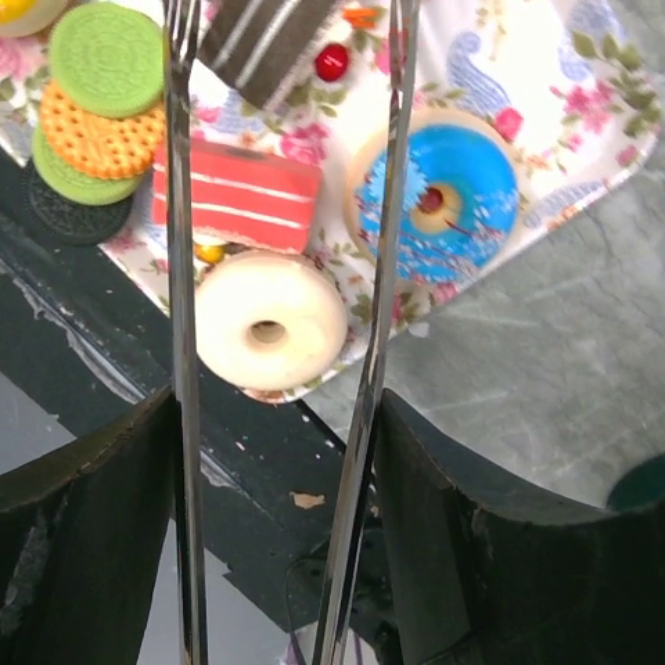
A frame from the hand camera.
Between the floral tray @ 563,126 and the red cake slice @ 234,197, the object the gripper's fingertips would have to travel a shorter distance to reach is the red cake slice.
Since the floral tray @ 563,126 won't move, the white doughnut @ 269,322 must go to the right in the image to meet it.
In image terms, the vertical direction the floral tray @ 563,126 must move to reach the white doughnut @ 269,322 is down.
